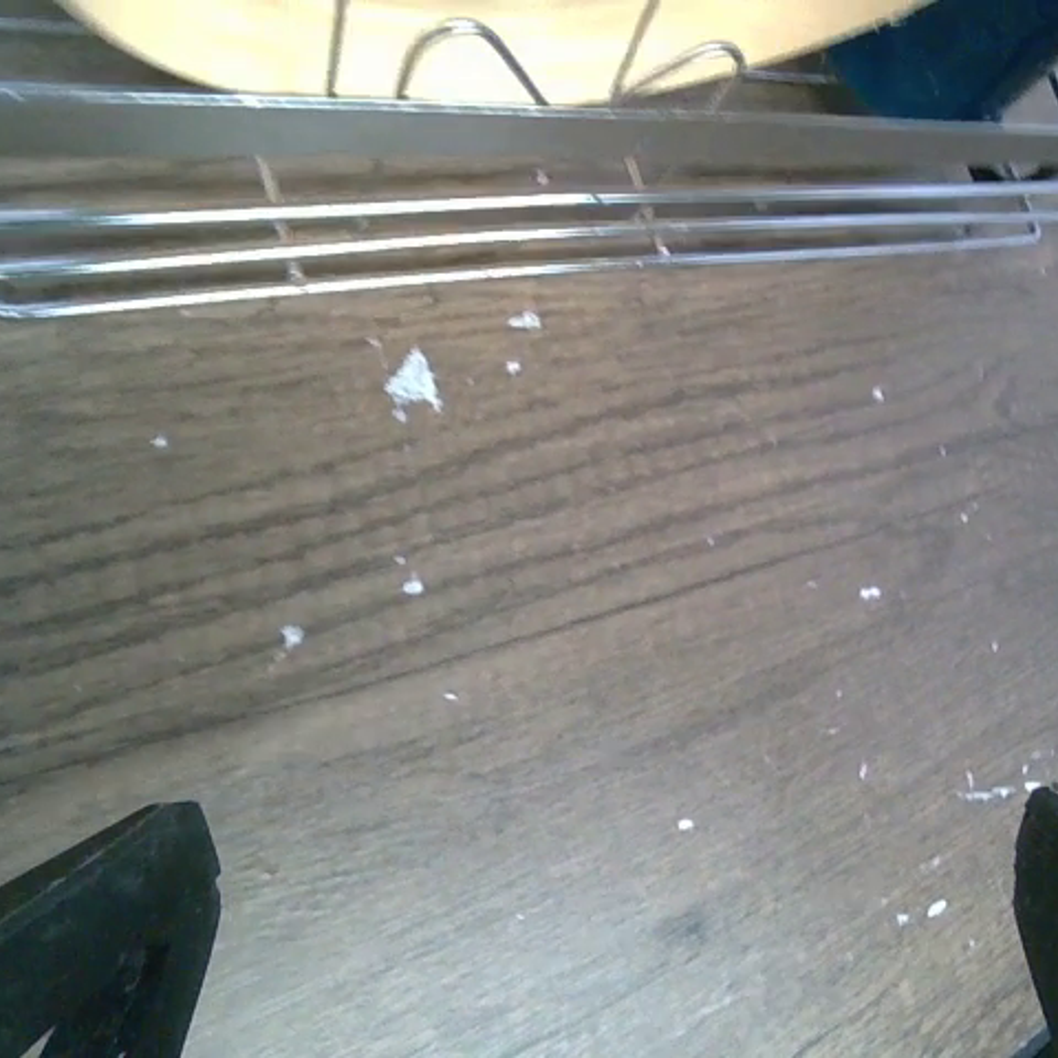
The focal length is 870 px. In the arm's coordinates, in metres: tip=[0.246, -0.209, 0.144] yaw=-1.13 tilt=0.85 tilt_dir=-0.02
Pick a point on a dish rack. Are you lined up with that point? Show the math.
Dish rack: at (78, 181)
Going straight down, the gripper lands at: (369, 827)
Error right in the image ≈ -0.086 m
Error up in the image ≈ 0.155 m
Image right, in the arm's axes = (cos(yaw), sin(yaw)) = (cos(-1.13), sin(-1.13)) = (0.427, -0.904)
Image up, in the arm's axes = (-sin(yaw), cos(yaw)) = (0.904, 0.427)
Move = error right × image right + error up × image up = -0.086 × (0.427, -0.904) + 0.155 × (0.904, 0.427) = (0.103, 0.144) m
Target = tip + move = (0.246, -0.209) + (0.103, 0.144) = (0.349, -0.065) m
Length of the move = √(0.103² + 0.144²) = 0.177 m
Lined up (within 0.02 m)? 0.177 ≥ 0.02, so no
